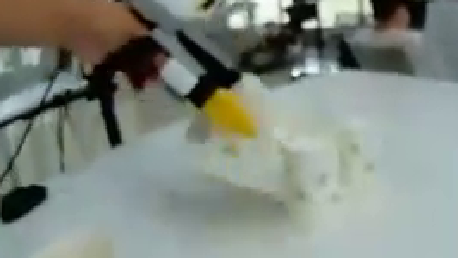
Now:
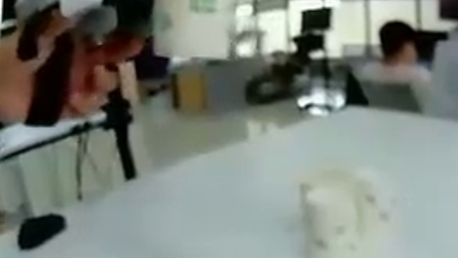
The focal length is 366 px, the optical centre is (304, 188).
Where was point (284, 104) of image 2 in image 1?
[277, 72]
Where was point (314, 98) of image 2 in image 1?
[307, 68]
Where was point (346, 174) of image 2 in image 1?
[330, 125]
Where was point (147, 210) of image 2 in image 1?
[129, 175]
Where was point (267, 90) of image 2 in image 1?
[261, 61]
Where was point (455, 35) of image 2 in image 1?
[448, 0]
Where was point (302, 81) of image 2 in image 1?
[295, 51]
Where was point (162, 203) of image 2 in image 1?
[145, 167]
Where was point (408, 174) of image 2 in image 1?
[399, 131]
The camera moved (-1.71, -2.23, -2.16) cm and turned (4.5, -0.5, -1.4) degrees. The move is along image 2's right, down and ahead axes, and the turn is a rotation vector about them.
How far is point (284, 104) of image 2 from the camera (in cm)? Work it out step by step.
In image 1: (277, 72)
Lens distortion: small
Without the rotation = (277, 72) rotated by (-4.5, 0.5, 1.4) degrees = (283, 102)
Disparity in y = 102 - 104 = -2 px, too small to triangulate
Depth ≈ 590.7 cm
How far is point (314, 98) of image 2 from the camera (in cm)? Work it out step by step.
In image 1: (307, 68)
Lens distortion: too large to triangulate
Depth ≈ 567.6 cm
